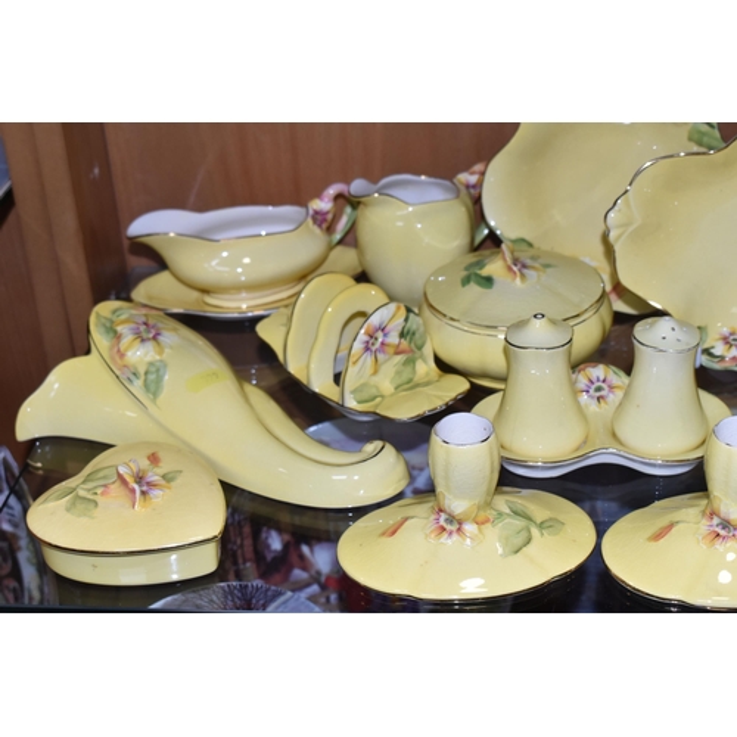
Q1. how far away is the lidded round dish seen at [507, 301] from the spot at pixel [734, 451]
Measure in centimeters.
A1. approximately 21.2cm

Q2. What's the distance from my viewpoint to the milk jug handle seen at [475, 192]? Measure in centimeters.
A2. approximately 128.7cm

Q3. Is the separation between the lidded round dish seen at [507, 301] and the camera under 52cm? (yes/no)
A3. no

